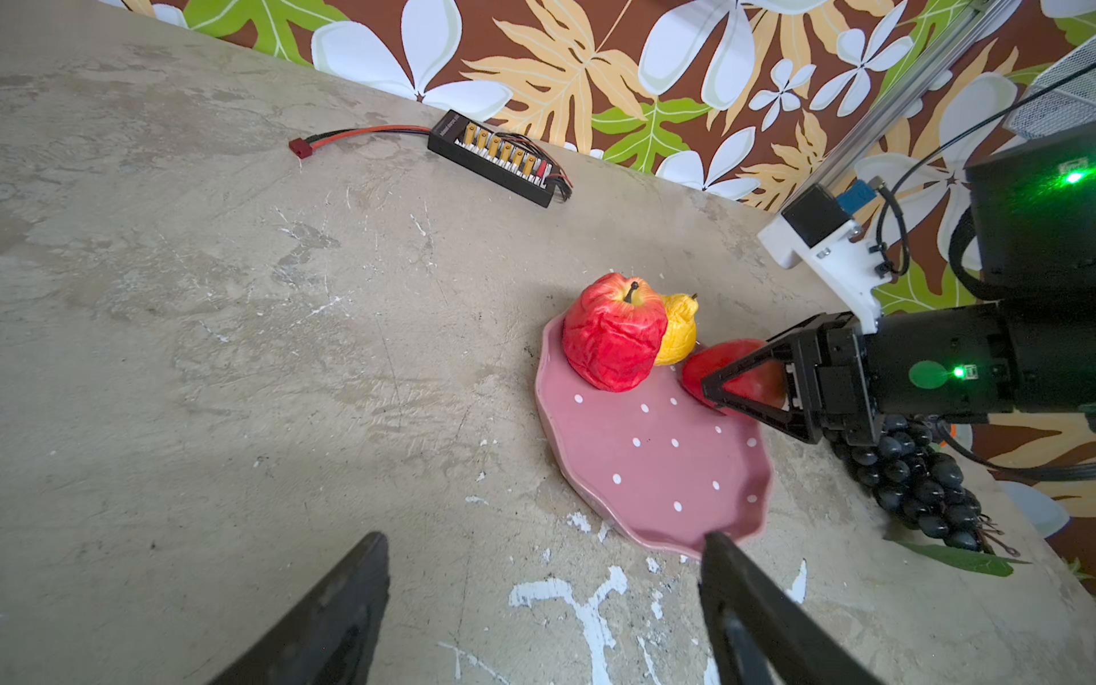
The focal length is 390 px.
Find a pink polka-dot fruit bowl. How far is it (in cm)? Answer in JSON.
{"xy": [668, 464], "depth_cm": 27.2}
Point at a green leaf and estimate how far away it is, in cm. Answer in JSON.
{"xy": [979, 562], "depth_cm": 30.1}
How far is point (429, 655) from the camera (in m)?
0.170
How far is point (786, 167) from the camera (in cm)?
71.9
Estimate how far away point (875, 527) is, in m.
0.337
